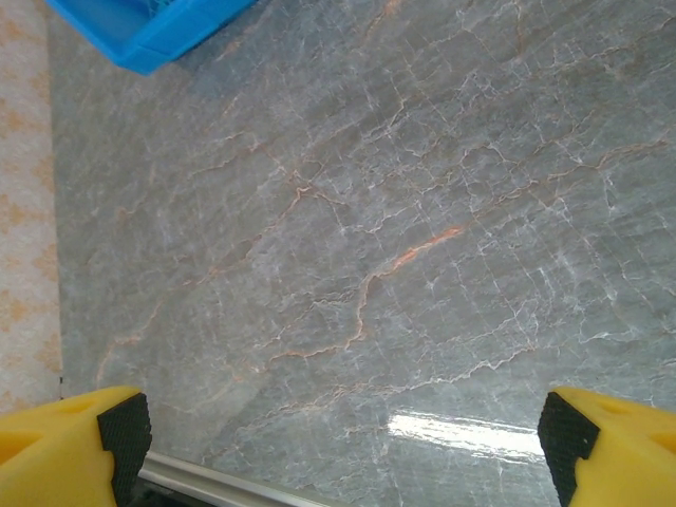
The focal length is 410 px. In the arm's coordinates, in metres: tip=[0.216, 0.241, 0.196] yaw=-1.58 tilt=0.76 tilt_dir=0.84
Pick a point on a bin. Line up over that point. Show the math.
Bin: at (137, 32)
Where the gripper would land: (523, 315)
Offset right in the picture ≈ -0.336 m
Offset up in the picture ≈ 0.254 m
Picture right, in the arm's axes = (cos(yaw), sin(yaw)) = (cos(-1.58), sin(-1.58)) = (-0.009, -1.000)
Picture up, in the arm's axes = (-sin(yaw), cos(yaw)) = (1.000, -0.009)
Move = offset right × picture right + offset up × picture up = -0.336 × (-0.009, -1.000) + 0.254 × (1.000, -0.009) = (0.257, 0.334) m
New position = tip + move = (0.216, 0.241) + (0.257, 0.334) = (0.473, 0.575) m
Distance to move = √(0.257² + 0.334²) = 0.421 m
Lined up before the move (within 0.02 m)? 0.421 ≥ 0.02, so no
